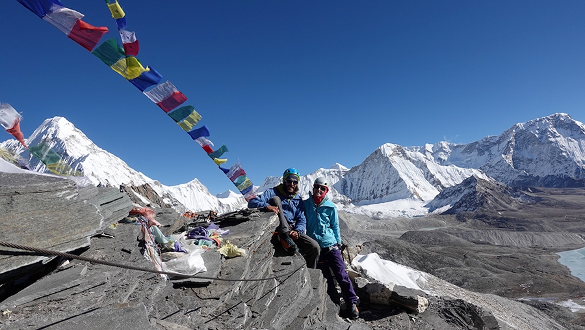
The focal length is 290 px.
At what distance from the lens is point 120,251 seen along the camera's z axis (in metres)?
4.71

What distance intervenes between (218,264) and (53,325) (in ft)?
8.53

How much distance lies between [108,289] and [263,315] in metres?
2.39

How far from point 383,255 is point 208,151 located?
50496mm

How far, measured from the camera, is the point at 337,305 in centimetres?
671

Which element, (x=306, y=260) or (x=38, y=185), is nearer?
(x=38, y=185)

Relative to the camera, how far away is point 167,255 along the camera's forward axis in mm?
5195

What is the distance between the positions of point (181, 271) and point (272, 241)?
3070 millimetres

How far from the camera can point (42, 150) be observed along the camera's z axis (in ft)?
29.4

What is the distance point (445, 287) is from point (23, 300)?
26.9 meters

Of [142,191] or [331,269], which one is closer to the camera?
[331,269]

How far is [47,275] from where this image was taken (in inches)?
144

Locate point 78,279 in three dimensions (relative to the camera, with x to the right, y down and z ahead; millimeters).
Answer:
(-2598, 1388, 3555)

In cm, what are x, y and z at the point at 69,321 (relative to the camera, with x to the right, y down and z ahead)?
(-220, 155, 290)

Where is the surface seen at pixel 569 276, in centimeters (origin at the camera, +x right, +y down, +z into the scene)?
(5828, 2342, 6175)

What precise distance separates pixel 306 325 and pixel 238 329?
1.54 m

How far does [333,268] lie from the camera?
666 cm

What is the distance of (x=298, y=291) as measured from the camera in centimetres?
572

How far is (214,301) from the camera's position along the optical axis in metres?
4.45

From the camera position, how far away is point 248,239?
6246 mm

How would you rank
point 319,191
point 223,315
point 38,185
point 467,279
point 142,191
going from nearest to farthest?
1. point 38,185
2. point 223,315
3. point 319,191
4. point 142,191
5. point 467,279

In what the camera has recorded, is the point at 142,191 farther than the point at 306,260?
Yes

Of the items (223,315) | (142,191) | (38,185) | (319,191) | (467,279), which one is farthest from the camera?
(467,279)
